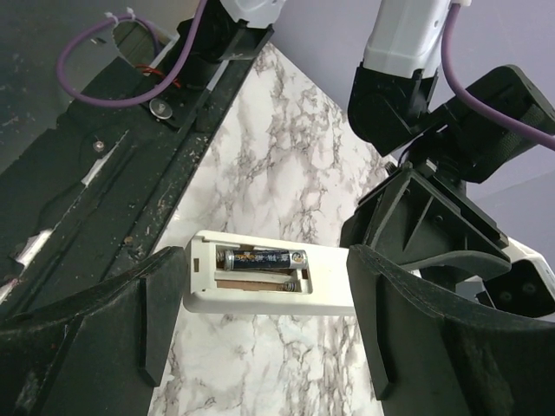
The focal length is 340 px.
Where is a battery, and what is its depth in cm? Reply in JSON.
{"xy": [236, 259], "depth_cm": 16.3}
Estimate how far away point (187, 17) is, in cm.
54.6
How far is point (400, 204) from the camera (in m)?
0.23
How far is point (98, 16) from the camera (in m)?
0.44
